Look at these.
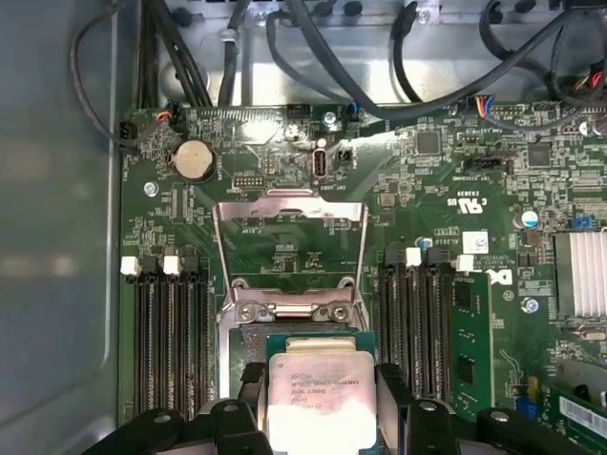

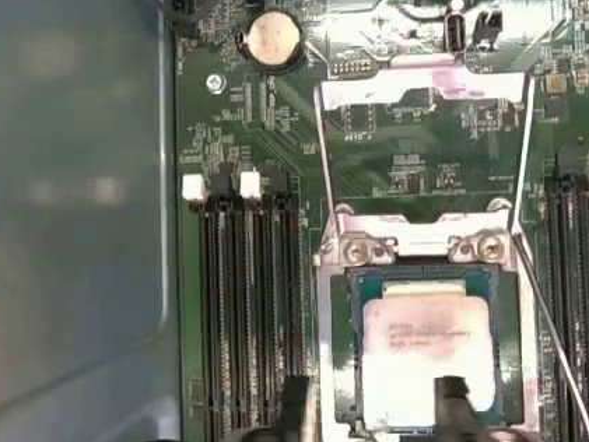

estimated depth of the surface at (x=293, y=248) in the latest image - 203 mm
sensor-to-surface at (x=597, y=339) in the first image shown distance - 188 mm
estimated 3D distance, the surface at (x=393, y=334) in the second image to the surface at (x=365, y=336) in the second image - 10 mm
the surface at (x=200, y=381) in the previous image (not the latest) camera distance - 189 mm
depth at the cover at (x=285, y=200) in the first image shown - 197 mm
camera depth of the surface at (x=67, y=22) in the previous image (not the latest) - 160 mm
